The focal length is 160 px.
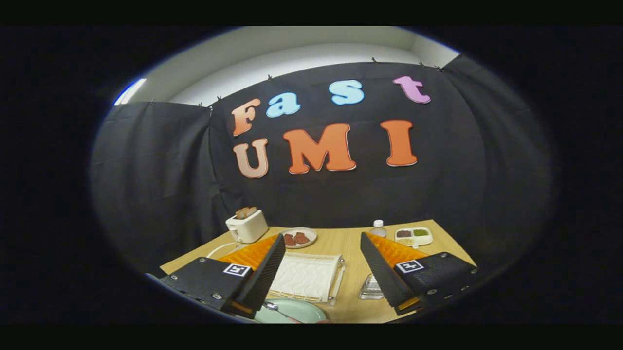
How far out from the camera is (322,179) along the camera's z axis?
82.7cm

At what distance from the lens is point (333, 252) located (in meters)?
0.581

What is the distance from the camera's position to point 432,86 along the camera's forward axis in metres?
0.536

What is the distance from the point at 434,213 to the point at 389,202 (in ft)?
0.985

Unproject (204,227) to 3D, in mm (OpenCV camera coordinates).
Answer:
(-780, 371, 869)

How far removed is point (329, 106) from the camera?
2.406 ft

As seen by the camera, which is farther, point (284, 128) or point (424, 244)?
point (284, 128)

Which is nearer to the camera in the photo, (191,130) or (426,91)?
(426,91)

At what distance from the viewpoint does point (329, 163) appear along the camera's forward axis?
0.797 m

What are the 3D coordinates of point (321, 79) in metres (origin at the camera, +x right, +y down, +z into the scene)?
(0.032, -0.639, 0.703)

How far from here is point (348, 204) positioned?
81.1 centimetres

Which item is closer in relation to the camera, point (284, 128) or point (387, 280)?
point (387, 280)

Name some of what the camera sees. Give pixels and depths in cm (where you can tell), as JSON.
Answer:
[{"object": "bright light strip", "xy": [130, 92]}, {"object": "pale wall", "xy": [291, 56]}, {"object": "table", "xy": [347, 243], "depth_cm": 62.7}]

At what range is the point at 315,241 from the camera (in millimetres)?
682

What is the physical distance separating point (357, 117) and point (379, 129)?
0.122 m

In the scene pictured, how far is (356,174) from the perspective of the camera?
0.769 metres

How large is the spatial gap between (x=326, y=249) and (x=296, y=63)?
1.256 m

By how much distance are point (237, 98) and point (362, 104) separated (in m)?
0.838
